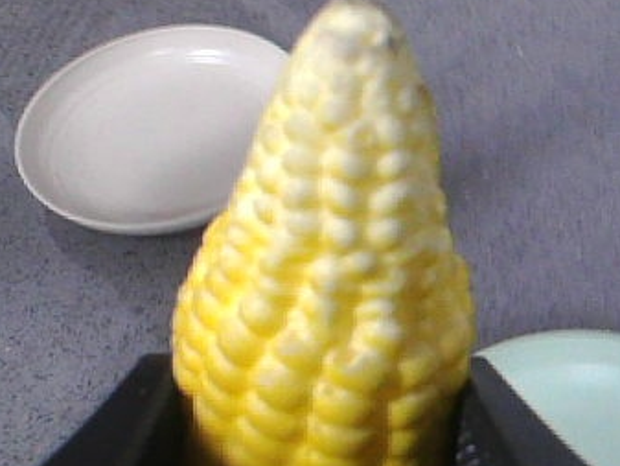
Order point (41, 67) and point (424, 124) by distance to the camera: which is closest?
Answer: Point (424, 124)
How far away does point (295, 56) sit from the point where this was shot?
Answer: 95 mm
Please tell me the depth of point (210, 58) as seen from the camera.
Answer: 660 mm
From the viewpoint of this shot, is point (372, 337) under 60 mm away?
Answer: Nope
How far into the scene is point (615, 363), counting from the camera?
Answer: 454 mm
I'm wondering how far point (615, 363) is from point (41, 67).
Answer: 470 mm
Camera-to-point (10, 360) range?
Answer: 515 mm
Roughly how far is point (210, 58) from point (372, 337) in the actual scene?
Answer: 584 mm
